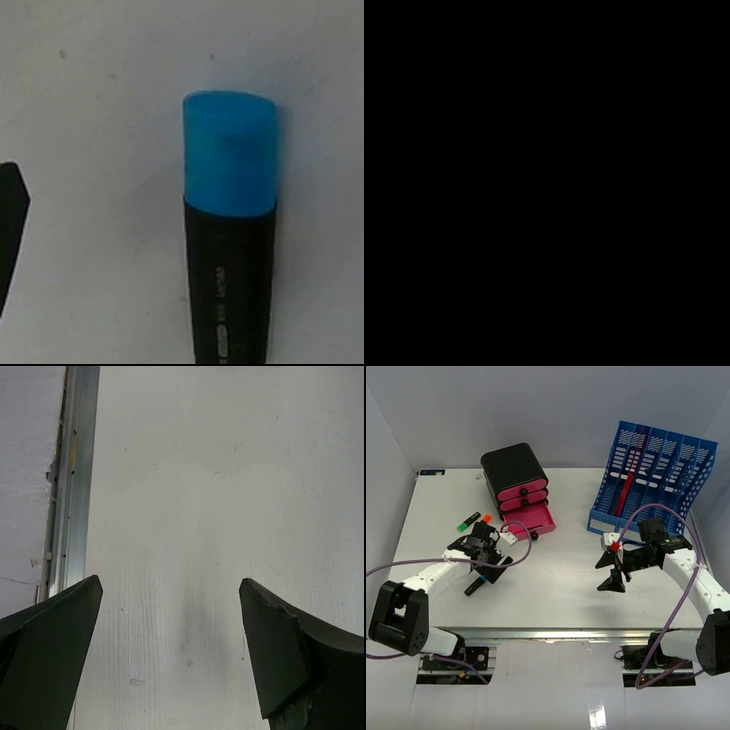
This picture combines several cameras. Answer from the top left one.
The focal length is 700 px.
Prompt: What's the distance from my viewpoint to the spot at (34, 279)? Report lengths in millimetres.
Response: 264 millimetres

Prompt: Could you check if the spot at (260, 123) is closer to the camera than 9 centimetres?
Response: no

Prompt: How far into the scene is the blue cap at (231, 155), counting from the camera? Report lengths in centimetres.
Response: 19.0 centimetres

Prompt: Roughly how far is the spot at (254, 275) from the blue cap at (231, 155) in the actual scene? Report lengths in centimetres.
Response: 4.3 centimetres

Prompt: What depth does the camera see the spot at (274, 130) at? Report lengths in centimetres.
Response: 19.0 centimetres

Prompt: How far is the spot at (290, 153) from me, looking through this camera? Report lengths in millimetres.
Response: 202 millimetres

